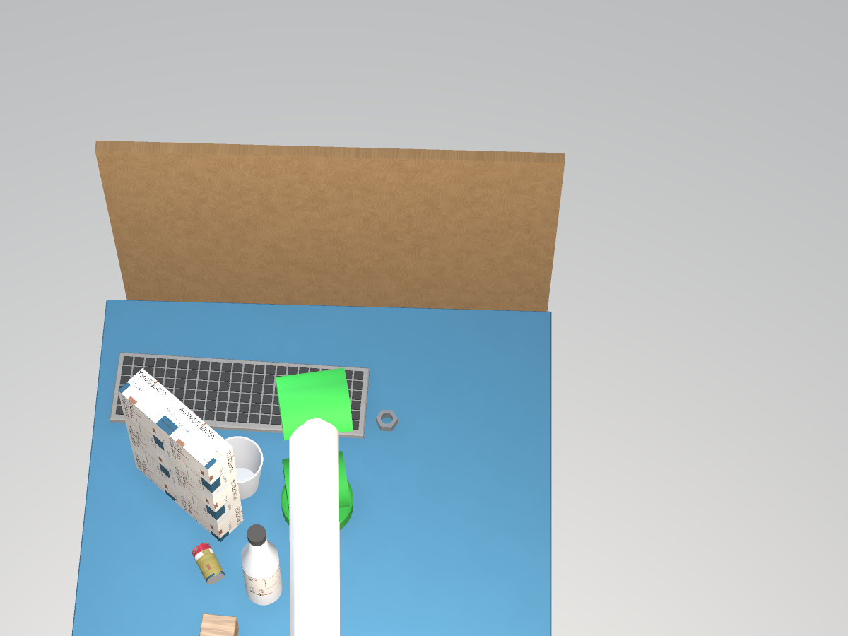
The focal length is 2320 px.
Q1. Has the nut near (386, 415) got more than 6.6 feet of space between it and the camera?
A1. Yes.

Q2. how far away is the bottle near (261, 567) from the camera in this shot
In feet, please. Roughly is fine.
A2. 12 feet.

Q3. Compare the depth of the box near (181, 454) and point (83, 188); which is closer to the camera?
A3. The box near (181, 454).

